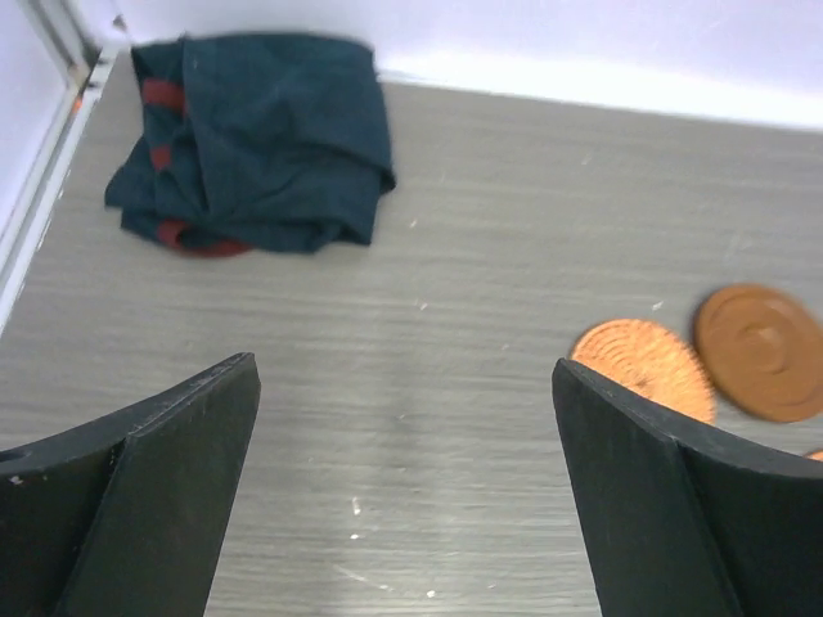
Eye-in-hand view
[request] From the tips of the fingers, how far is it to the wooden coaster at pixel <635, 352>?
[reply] 10.8 in
